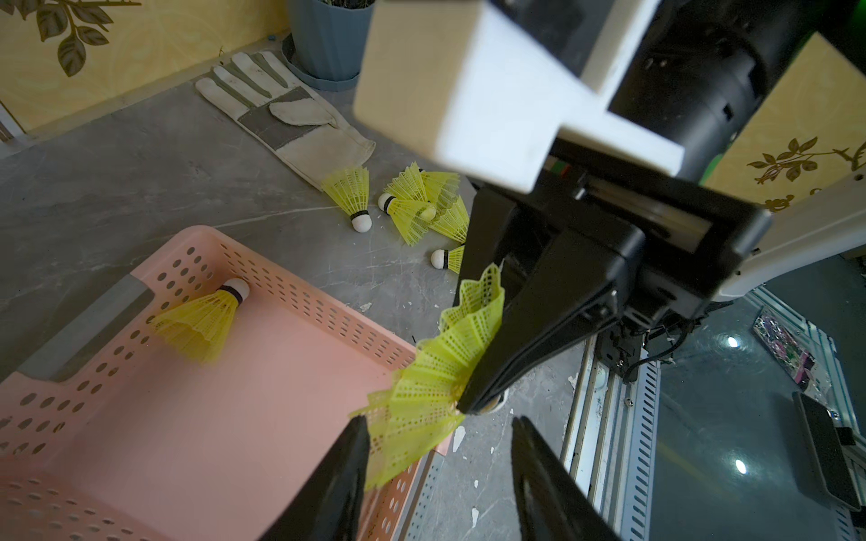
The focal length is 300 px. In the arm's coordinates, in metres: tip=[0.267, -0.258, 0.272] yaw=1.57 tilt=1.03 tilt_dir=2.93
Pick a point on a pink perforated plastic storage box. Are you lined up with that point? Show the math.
Pink perforated plastic storage box: at (160, 447)
Where the gripper would land if lowered straight down: (420, 434)
Error right in the image: about -0.166 m
Error up in the image: about -0.004 m
Image right, in the arm's axes = (cos(yaw), sin(yaw)) = (cos(1.57), sin(1.57)) = (0.001, 1.000)
Image up, in the arm's axes = (-sin(yaw), cos(yaw)) = (-1.000, 0.001)
Move = error right * image right + error up * image up = -0.166 * (0.001, 1.000) + (-0.004) * (-1.000, 0.001) = (0.004, -0.166) m
Target = tip + move = (0.267, -0.258) + (0.004, -0.166) = (0.271, -0.424) m
Distance to move = sqrt(0.004^2 + (-0.166)^2) = 0.166 m
Lined up (within 0.02 m)? 0.166 >= 0.02, so no
